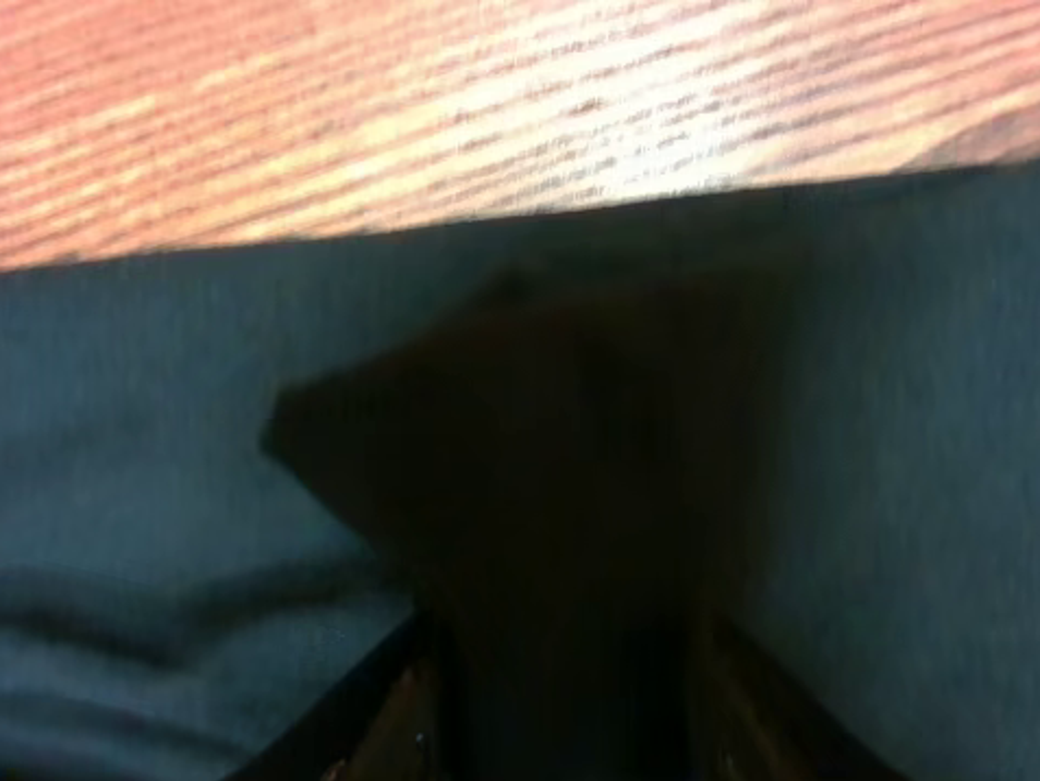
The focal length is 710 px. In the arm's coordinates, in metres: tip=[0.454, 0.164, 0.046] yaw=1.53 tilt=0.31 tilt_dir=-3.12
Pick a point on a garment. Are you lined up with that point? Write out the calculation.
Garment: at (1006, 603)
Spot straight below the gripper: (571, 552)
Error right in the image: about 0.079 m
Error up in the image: about -0.008 m
Image right, in the arm's axes = (cos(yaw), sin(yaw)) = (cos(1.53), sin(1.53)) = (0.041, 0.999)
Image up, in the arm's axes = (-sin(yaw), cos(yaw)) = (-0.999, 0.041)
Move = error right * image right + error up * image up = 0.079 * (0.041, 0.999) + (-0.008) * (-0.999, 0.041) = (0.011, 0.079) m
New position = tip + move = (0.454, 0.164) + (0.011, 0.079) = (0.465, 0.243) m
Distance to move = sqrt(0.011^2 + 0.079^2) = 0.080 m
Lined up (within 0.02 m)? 0.080 >= 0.02, so no
